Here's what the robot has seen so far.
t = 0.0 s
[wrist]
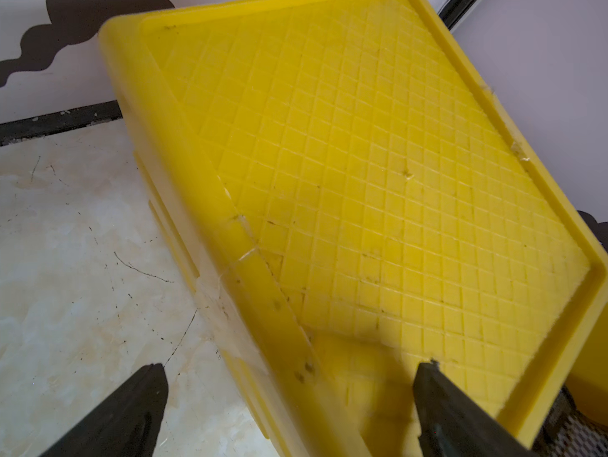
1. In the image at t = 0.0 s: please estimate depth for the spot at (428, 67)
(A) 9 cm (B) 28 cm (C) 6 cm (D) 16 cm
D
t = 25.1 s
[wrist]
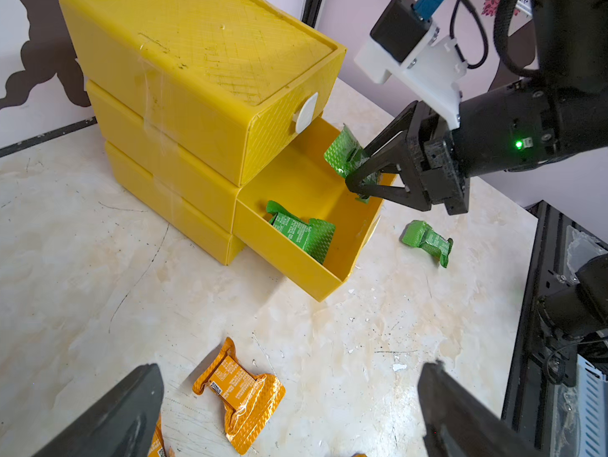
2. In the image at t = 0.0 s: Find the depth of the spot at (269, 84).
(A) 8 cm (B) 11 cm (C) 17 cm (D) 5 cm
B
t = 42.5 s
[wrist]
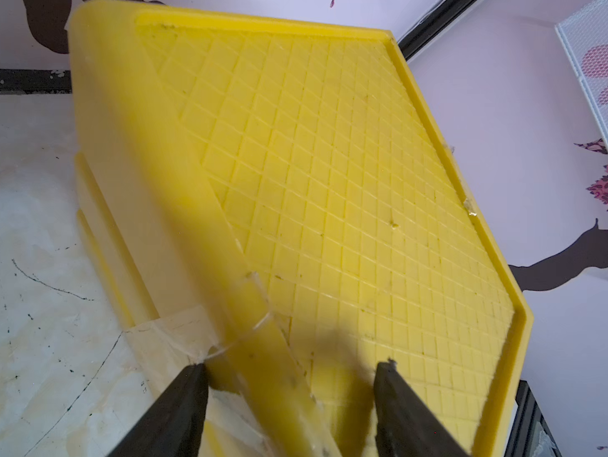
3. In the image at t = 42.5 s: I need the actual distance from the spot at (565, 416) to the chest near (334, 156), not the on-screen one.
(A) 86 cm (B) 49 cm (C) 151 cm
A
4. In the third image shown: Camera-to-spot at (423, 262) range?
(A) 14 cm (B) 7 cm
A
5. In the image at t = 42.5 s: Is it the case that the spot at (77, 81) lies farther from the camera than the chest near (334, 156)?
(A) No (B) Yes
A
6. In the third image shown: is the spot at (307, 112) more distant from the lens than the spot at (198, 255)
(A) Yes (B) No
A
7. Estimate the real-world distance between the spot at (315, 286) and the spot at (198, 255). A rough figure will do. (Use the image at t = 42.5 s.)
4 cm
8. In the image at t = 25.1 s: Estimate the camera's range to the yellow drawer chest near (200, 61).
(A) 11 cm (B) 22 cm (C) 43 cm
B
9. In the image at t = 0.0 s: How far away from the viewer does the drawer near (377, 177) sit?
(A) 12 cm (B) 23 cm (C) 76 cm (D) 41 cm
A
